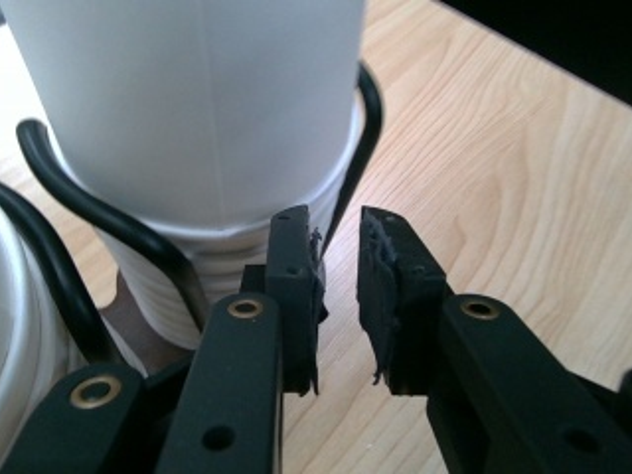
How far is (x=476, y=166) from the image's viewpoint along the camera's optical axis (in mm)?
301

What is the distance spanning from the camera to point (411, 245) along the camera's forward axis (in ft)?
0.284

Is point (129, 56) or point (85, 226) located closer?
point (129, 56)

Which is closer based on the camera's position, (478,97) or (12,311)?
(12,311)

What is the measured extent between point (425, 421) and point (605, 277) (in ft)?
0.495

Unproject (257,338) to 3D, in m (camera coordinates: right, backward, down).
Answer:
(-0.009, -0.064, 0.015)

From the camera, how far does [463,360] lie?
6.3 cm

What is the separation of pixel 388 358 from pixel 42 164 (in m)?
0.093

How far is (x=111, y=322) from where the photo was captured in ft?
0.689

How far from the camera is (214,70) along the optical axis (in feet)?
0.247

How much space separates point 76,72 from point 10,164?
0.727ft

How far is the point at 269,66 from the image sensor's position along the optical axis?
7.9 cm

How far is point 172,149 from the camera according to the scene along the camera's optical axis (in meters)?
0.087

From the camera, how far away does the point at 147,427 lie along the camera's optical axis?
0.189ft

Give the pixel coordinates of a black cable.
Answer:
(60, 176)

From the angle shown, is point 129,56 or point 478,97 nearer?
point 129,56

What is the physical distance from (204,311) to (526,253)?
0.719 ft

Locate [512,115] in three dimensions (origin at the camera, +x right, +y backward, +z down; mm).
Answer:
(149, -333, -92)
